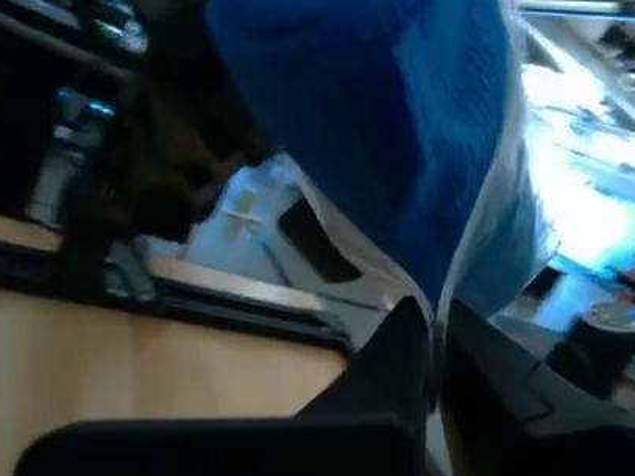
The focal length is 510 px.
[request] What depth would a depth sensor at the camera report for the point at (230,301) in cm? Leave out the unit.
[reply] 76
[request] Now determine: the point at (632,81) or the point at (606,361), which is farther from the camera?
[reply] point at (632,81)
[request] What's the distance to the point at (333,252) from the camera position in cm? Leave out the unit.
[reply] 21
